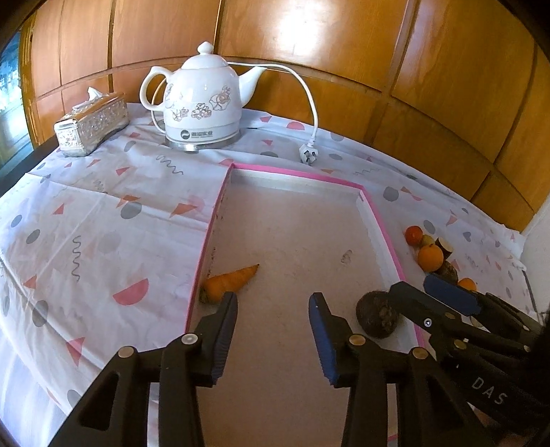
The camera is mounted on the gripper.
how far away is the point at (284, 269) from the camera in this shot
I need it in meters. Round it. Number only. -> 0.20
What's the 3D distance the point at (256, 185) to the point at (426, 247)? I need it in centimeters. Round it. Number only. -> 25
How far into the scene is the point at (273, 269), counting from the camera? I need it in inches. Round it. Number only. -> 8
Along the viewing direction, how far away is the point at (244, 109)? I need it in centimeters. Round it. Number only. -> 45
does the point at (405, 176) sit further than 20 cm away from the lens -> yes
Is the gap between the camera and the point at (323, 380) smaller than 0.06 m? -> no
